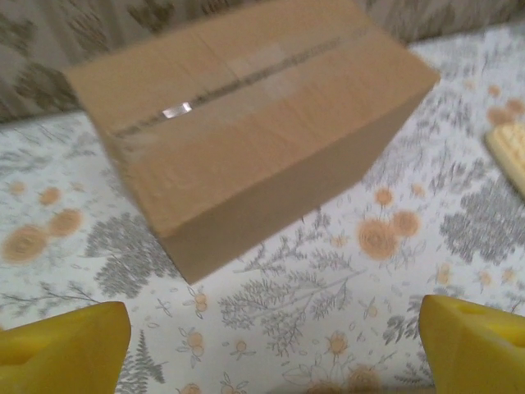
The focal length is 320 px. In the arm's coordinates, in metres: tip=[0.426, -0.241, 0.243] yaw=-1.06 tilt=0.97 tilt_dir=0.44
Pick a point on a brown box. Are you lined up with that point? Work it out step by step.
Brown box: at (235, 121)
Where the gripper would land if lowered straight down: (247, 356)
Error right in the image: about -0.015 m
Error up in the image: about 0.127 m
Image right, in the arm's axes = (cos(yaw), sin(yaw)) = (cos(-1.06), sin(-1.06)) = (0.489, -0.872)
Image up, in the arm's axes = (-sin(yaw), cos(yaw)) = (0.872, 0.489)
Move = error right * image right + error up * image up = -0.015 * (0.489, -0.872) + 0.127 * (0.872, 0.489) = (0.103, 0.075) m
New position = tip + move = (0.426, -0.241) + (0.103, 0.075) = (0.529, -0.166) m
Length of the move = sqrt(0.103^2 + 0.075^2) = 0.127 m
Lined up (within 0.02 m)? 0.127 >= 0.02, so no
